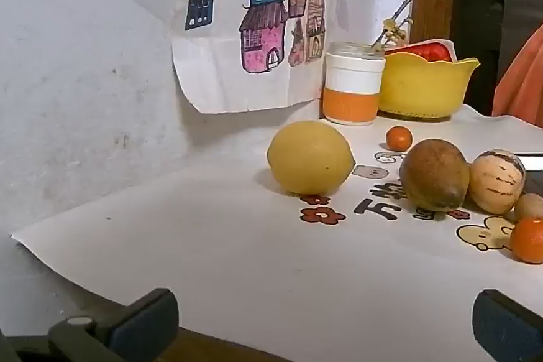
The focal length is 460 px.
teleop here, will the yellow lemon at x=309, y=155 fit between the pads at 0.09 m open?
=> yes
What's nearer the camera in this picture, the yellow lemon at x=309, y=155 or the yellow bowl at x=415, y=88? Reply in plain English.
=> The yellow lemon sits closer.
